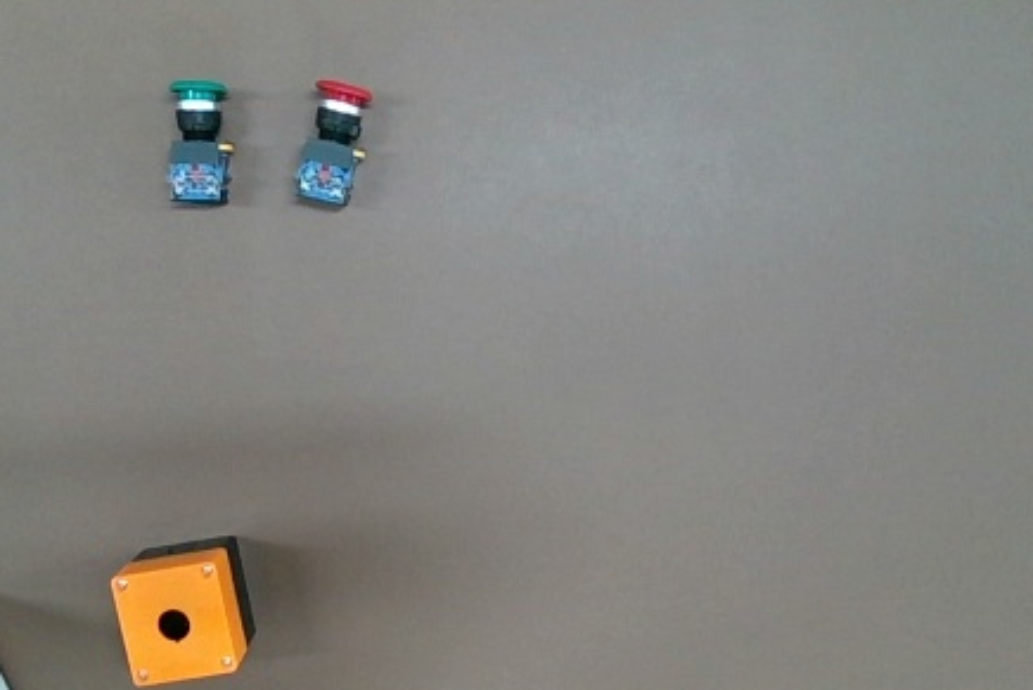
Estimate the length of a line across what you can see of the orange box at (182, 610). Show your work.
Actual span ≈ 9.1 cm
Endpoints: (170, 547), (196, 677)
Apparent span = sqrt((196 - 170)^2 + (677 - 547)^2) = 133 px
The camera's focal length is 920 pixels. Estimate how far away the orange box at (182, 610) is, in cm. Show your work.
Depth = focal length * actual span / apparent span = 920 * 9.1 / 133 = 62.9 cm
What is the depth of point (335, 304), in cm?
64.8
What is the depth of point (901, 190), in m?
0.631
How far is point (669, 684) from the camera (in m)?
0.682
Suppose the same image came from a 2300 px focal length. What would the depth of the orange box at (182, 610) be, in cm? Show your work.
Depth = focal length * actual span / apparent span = 2300 * 9.1 / 133 = 157.4 cm
